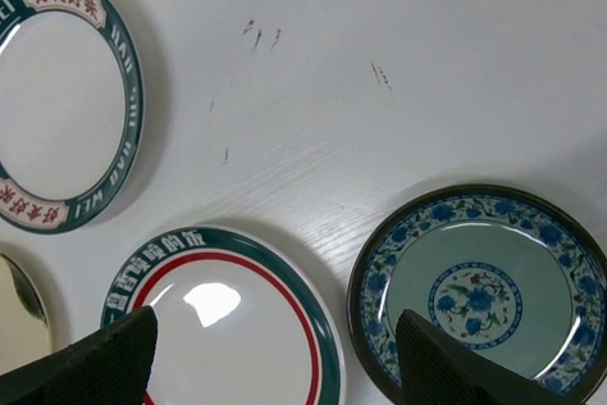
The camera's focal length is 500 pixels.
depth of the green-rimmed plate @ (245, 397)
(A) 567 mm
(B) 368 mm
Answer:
B
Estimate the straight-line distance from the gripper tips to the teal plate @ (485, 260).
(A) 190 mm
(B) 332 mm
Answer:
A
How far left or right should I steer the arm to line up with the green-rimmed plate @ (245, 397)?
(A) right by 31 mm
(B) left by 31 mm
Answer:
B
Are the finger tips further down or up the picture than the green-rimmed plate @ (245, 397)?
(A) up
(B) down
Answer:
A
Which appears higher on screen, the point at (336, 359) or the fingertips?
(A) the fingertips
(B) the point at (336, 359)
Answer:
A
